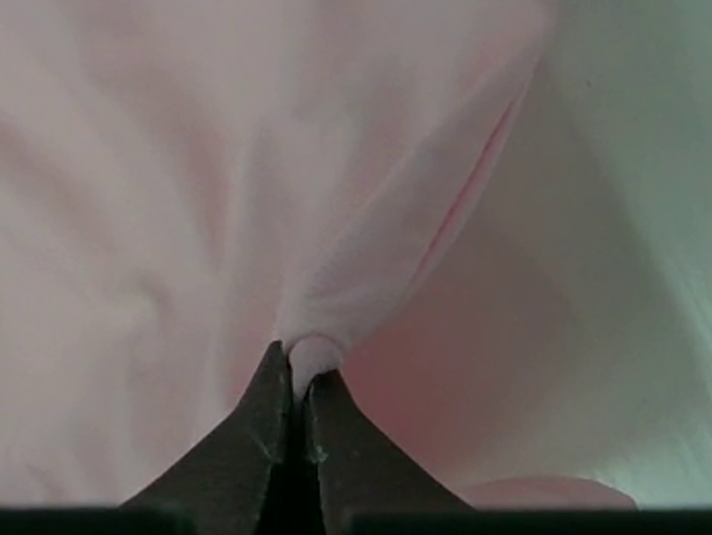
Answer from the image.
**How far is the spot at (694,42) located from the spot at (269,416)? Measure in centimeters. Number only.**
14.1

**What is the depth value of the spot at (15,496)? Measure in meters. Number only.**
0.304

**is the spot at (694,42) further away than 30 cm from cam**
nope

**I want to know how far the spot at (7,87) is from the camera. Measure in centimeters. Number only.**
27.1

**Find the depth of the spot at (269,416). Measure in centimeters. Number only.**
10.7

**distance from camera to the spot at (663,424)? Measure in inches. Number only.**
8.2

